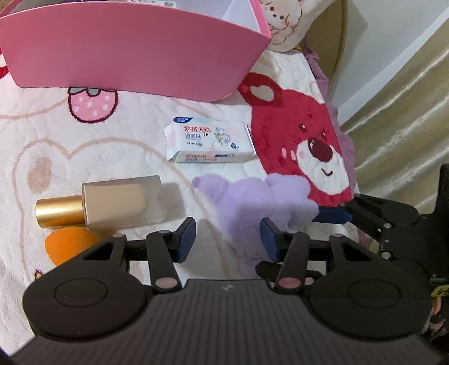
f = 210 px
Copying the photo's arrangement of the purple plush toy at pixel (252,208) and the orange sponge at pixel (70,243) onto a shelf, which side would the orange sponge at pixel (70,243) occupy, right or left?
Left

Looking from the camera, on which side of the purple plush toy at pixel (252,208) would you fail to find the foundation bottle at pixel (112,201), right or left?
Right

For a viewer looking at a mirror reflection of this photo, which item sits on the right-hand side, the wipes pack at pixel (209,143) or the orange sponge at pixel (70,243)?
The orange sponge

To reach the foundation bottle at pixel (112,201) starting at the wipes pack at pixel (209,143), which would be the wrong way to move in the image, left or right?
Right

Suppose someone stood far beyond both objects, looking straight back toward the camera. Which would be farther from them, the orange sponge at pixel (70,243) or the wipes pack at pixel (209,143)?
The orange sponge

